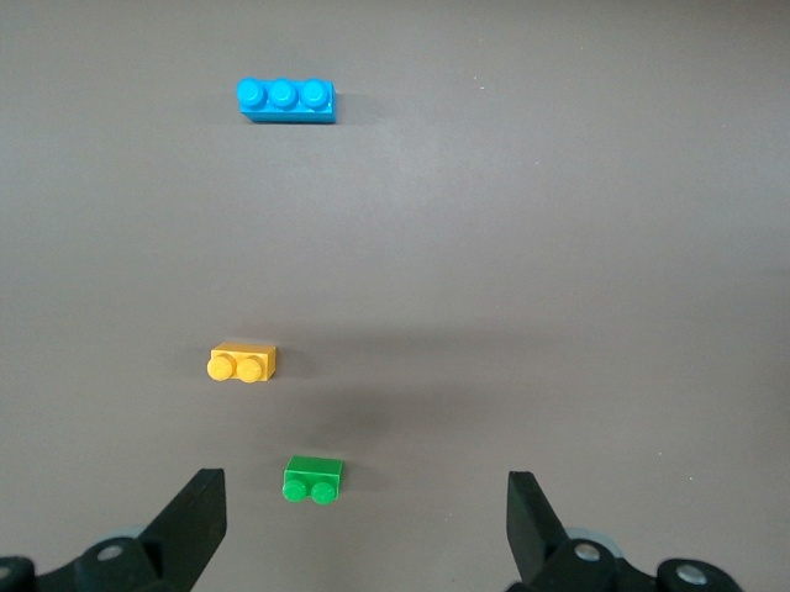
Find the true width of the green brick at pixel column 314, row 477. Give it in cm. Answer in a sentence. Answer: The green brick at pixel column 314, row 477 is roughly 6.5 cm across.
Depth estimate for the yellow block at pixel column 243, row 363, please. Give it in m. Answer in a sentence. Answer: The distance between the lens and the yellow block at pixel column 243, row 363 is 0.508 m.
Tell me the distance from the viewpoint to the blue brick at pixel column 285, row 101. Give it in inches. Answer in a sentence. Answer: The depth of the blue brick at pixel column 285, row 101 is 18.5 in.
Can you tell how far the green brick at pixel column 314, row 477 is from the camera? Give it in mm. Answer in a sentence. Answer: Seen from the camera, the green brick at pixel column 314, row 477 lies at a depth of 543 mm.
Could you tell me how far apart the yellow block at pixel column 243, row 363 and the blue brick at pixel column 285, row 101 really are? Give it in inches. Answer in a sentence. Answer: The blue brick at pixel column 285, row 101 lies at a distance from the yellow block at pixel column 243, row 363 of about 10.7 in.
